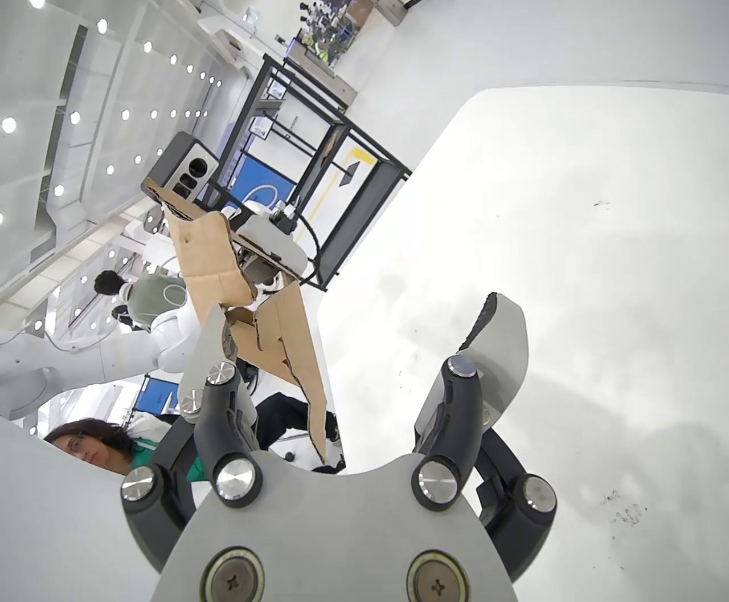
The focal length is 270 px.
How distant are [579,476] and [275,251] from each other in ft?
0.968

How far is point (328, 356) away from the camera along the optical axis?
24.39 inches

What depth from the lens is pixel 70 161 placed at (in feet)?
11.406

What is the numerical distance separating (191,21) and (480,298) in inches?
250.99

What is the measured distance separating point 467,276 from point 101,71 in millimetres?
5244

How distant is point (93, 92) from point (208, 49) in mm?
2493

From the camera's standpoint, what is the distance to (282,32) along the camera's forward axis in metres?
4.241

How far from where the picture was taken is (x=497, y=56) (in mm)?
1605

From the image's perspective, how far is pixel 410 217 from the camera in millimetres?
535

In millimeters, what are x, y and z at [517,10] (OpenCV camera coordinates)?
(1084, -1802, 1573)

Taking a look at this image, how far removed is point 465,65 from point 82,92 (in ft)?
14.693

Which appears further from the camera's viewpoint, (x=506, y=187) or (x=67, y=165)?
(x=67, y=165)

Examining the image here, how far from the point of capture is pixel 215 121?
517.6 centimetres

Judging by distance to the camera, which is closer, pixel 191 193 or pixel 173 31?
pixel 191 193

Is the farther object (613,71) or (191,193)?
(613,71)

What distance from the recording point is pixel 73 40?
2654 mm

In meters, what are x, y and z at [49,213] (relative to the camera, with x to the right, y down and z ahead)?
(-4.157, -1.054, 3.521)

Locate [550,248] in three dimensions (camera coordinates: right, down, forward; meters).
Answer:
(0.213, -0.044, 0.281)

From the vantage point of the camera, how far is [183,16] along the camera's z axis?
3.916 metres

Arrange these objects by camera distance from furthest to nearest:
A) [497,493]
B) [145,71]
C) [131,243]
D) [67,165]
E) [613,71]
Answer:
1. [131,243]
2. [145,71]
3. [67,165]
4. [613,71]
5. [497,493]

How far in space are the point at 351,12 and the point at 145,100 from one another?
3.478 meters

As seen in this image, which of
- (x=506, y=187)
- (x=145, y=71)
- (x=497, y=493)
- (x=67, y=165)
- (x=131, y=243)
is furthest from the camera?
(x=131, y=243)

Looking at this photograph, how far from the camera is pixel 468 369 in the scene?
0.079m
